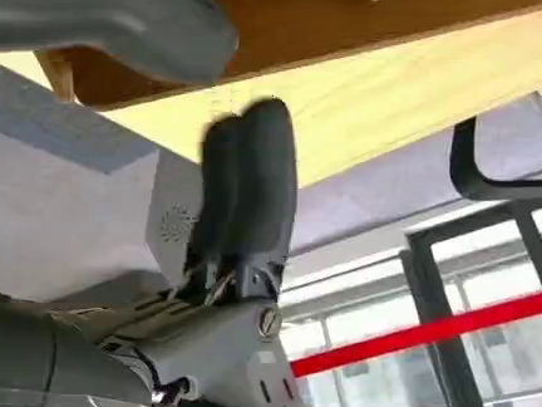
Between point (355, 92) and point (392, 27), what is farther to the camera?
point (355, 92)

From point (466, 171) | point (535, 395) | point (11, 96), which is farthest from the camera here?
point (535, 395)

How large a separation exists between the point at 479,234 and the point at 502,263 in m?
0.218

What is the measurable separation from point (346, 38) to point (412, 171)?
2822 millimetres

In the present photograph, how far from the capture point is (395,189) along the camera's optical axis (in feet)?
10.113

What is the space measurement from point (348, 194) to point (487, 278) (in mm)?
1182

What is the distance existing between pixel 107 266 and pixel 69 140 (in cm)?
158.8

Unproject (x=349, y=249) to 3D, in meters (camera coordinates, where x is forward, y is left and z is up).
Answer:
(3.710, -0.514, -0.303)

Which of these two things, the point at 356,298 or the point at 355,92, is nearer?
the point at 355,92

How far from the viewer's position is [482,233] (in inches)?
140.93

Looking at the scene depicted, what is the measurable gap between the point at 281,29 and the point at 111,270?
3344 mm

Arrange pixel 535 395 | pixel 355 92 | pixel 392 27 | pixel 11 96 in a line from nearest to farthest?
pixel 392 27 < pixel 355 92 < pixel 11 96 < pixel 535 395

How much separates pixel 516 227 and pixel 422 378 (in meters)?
1.103

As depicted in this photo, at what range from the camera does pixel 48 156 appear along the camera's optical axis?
6.293ft

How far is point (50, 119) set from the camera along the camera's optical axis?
1714 mm

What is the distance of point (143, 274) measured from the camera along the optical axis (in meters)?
3.555

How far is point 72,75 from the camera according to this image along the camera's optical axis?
16.6 centimetres

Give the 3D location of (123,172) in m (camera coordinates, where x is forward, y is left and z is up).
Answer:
(2.148, 0.597, 0.125)

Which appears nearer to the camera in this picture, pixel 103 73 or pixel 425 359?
pixel 103 73

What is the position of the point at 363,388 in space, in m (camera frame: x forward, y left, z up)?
(3.704, -0.601, -1.226)

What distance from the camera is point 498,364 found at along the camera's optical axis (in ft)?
10.945

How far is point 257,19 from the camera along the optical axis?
0.173 meters

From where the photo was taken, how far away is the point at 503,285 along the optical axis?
11.356ft
